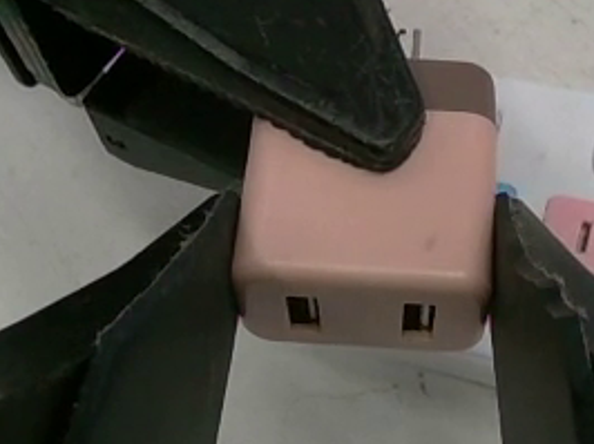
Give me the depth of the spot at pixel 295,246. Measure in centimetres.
Looks like 13.3 centimeters.
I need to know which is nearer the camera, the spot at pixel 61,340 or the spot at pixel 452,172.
Should be the spot at pixel 61,340.
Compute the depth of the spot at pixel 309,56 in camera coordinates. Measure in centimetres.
14.0 centimeters, roughly.
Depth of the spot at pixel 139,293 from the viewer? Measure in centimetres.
10.4 centimeters.
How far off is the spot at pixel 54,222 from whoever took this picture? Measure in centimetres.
Its depth is about 29.8 centimeters.
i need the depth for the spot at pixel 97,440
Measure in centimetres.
It's about 8.2 centimeters away.
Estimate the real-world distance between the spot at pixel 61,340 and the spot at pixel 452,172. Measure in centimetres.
Close to 6.8 centimeters.
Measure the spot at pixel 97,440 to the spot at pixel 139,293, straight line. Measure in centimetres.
The distance is about 2.5 centimeters.
